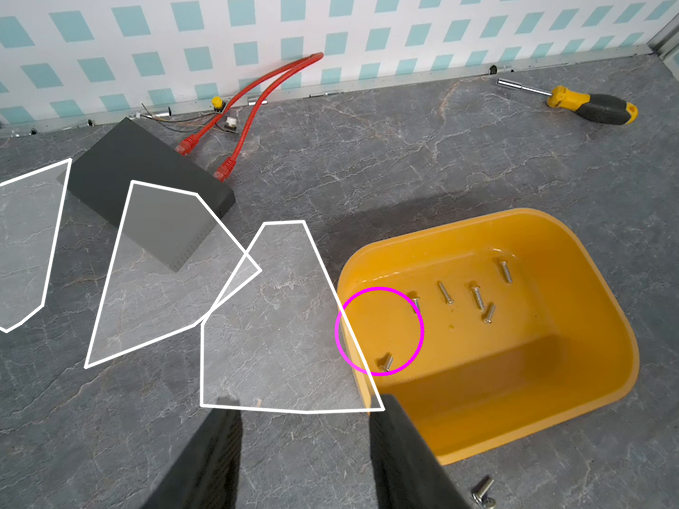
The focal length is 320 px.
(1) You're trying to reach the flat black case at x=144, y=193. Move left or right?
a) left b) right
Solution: a) left
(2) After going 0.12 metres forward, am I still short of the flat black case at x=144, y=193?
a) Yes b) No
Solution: a) Yes
